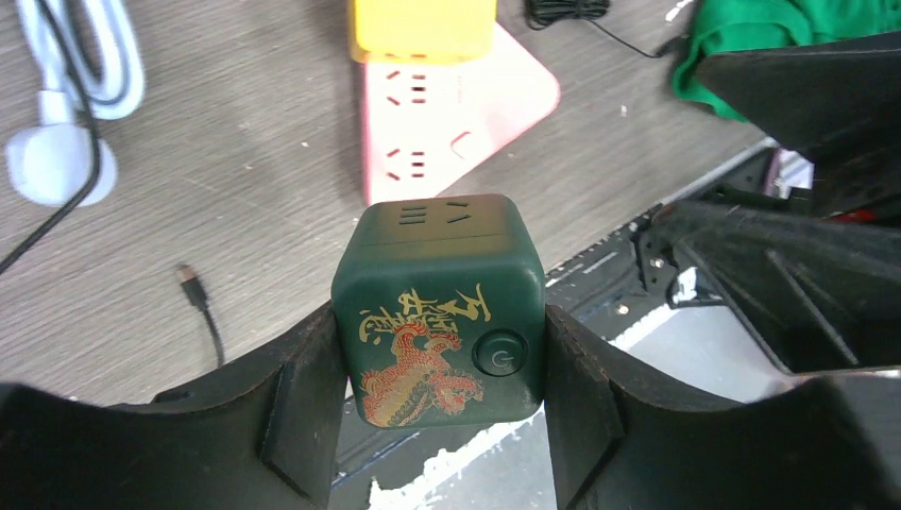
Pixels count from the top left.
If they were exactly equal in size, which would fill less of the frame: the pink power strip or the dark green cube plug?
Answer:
the pink power strip
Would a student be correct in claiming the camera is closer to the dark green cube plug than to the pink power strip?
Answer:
yes
